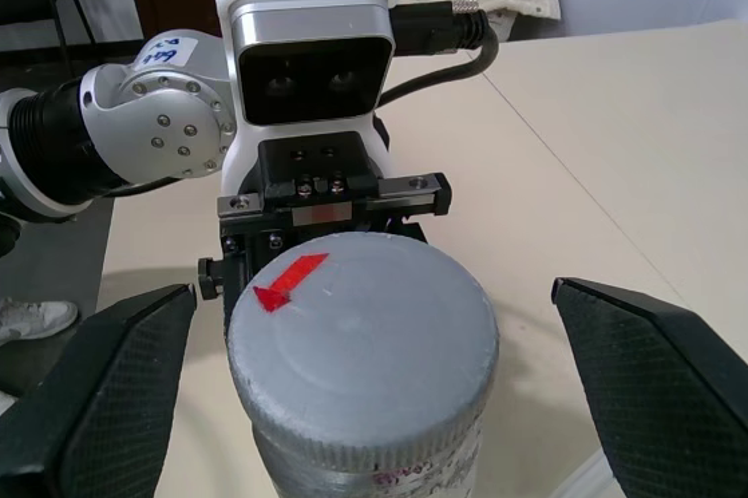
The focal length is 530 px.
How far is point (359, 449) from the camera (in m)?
0.073
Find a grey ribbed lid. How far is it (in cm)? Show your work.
Position in the image: (360, 376)
Opposite edges: (229, 352), (497, 352)
Span in the image = 497 - 229 = 268 px
Actual span: about 4.4 cm
Depth = focal length * actual span / span in the image = 530 * 4.4 / 268 = 8.7 cm
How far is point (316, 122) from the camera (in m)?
0.175
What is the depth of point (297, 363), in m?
0.081
